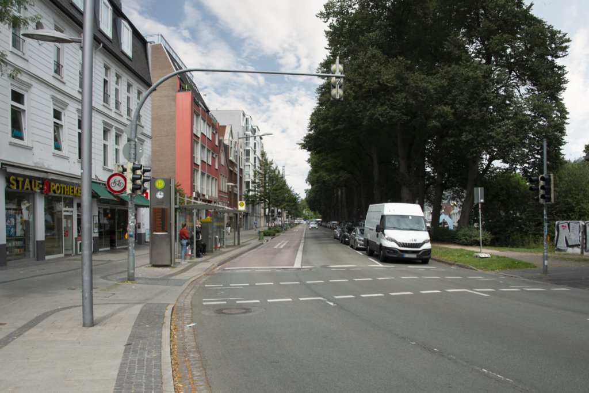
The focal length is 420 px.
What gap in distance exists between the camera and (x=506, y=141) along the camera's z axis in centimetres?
2544

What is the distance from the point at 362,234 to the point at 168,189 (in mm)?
15318

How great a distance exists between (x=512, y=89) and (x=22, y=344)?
96.4 ft

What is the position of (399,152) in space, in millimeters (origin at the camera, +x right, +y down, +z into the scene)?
(7907, -3293, 31859)

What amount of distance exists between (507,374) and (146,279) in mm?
10215

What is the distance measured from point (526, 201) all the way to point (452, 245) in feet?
31.7

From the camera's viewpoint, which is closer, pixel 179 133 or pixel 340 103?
pixel 340 103

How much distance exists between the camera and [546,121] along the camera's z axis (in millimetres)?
25641

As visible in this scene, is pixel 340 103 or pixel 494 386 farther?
pixel 340 103

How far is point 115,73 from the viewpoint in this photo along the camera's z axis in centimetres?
2380

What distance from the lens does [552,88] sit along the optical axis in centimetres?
2695

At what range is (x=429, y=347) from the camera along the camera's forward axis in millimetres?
5641

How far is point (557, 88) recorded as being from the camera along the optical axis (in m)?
26.9

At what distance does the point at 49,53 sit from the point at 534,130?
26.0 metres

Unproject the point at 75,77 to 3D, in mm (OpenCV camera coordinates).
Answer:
(-10163, -5502, 19641)

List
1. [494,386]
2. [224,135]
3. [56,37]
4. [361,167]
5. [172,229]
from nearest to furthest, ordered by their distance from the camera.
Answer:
1. [494,386]
2. [56,37]
3. [172,229]
4. [361,167]
5. [224,135]

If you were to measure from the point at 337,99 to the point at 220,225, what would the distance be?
16.8 meters

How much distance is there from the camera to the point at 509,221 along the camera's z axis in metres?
32.8

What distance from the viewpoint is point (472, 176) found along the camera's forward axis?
97.5 ft

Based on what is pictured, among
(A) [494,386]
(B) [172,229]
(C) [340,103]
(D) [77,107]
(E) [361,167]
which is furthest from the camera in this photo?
(E) [361,167]

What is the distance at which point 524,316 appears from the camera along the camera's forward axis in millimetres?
7520

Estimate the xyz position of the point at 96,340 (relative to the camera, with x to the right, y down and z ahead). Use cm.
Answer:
(-268, 194, 571)
